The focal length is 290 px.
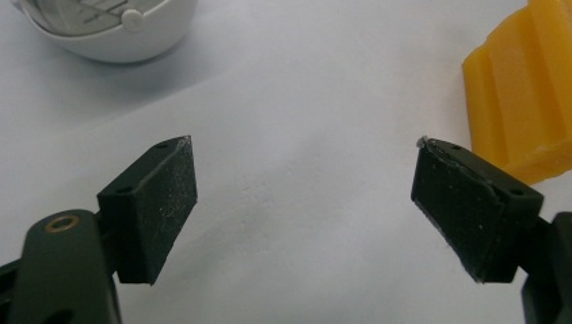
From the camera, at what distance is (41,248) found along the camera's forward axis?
60 millimetres

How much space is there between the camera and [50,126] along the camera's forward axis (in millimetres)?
149

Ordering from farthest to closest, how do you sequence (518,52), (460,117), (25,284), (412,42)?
(412,42) > (460,117) > (518,52) > (25,284)

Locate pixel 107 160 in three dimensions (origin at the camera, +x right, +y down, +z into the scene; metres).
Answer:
(-0.090, -0.001, 0.147)

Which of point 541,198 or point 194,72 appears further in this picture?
point 194,72

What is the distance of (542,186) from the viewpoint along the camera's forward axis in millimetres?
194

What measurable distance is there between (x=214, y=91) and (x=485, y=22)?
25.7cm

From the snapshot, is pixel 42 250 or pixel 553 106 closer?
pixel 42 250

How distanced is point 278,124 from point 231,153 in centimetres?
3.5

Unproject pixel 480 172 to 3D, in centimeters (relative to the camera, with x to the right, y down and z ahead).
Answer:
(5.2, 0.3, 7.8)

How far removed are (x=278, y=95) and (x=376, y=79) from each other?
0.07 meters

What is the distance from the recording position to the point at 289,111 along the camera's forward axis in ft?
0.60

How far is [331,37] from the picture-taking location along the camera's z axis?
22.0cm

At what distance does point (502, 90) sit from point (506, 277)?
15.3 centimetres

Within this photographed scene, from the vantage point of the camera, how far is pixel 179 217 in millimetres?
93

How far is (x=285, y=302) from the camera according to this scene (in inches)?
5.26

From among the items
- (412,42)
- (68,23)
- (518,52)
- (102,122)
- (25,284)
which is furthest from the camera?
(412,42)

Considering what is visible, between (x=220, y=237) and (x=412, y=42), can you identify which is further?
(x=412, y=42)

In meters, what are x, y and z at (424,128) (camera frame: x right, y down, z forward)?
(0.094, -0.023, 0.197)

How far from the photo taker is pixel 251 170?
160mm

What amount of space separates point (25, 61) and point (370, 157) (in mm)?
206

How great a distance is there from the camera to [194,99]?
0.17 m

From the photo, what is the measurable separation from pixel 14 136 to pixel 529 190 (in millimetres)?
208
